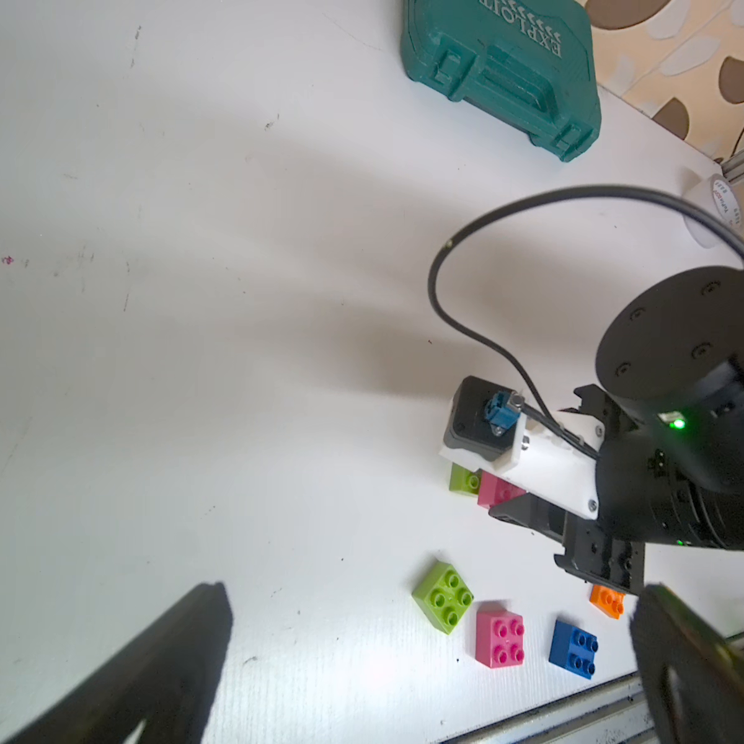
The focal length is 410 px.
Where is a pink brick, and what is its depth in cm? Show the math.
Location: (501, 626)
Endpoints: (476, 639), (523, 640)
Apparent size = sqrt((523 - 476)**2 + (640 - 639)**2) = 47 px
Real size ~ 3.6 cm
Distance = focal length * real size / apparent size = 410 * 3.6 / 47 = 31.4 cm
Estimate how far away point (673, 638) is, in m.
0.079
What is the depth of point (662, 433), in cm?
17.0
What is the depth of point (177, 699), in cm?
7.9
